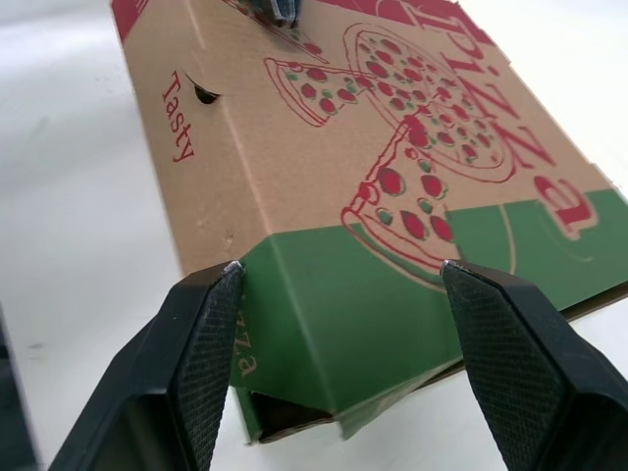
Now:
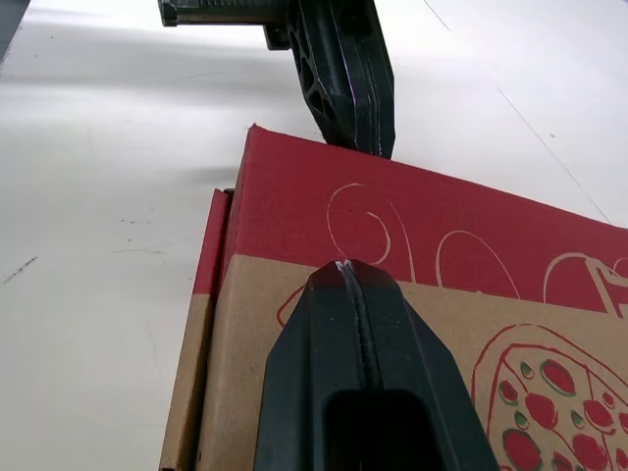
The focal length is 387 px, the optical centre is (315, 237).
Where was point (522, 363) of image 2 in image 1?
[370, 38]
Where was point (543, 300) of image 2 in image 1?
[376, 15]
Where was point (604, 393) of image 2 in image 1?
[417, 56]
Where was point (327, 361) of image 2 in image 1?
on the gripper
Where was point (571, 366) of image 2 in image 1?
[398, 43]
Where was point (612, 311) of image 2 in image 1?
[418, 26]
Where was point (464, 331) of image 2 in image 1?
[333, 20]
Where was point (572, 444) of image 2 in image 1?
[403, 71]
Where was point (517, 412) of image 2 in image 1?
[371, 56]
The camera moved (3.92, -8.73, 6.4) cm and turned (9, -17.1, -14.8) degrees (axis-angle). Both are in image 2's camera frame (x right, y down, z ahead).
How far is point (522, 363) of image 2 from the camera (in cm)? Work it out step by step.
Same point in image 1: (370, 38)
Lens distortion: small
Without the rotation = (370, 38) rotated by (-9, 17.1, 14.8) degrees = (534, 129)
Disparity in y = 129 − 363 = -234 px
Pixels from centre = 129 − 237 = -108 px
Depth = (focal length × move down − pixels from centre × move ahead) ÷ disparity = (387 × (-8.73) − (-108) × 6.4) ÷ (-234) = (-3378.51 − (-691.2)) ÷ (-234) = -2687.31 ÷ (-234) = 11.5 cm
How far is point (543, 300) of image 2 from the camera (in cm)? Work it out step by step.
Same point in image 1: (376, 15)
Lens distortion: small
Without the rotation = (376, 15) rotated by (-9, 17.1, 14.8) degrees = (545, 107)
Disparity in y = 107 − 300 = -193 px
Pixels from centre = 107 − 237 = -130 px
Depth = (focal length × move down − pixels from centre × move ahead) ÷ disparity = (387 × (-8.73) − (-130) × 6.4) ÷ (-193) = (-3378.51 − (-832)) ÷ (-193) = -2546.51 ÷ (-193) = 13.2 cm
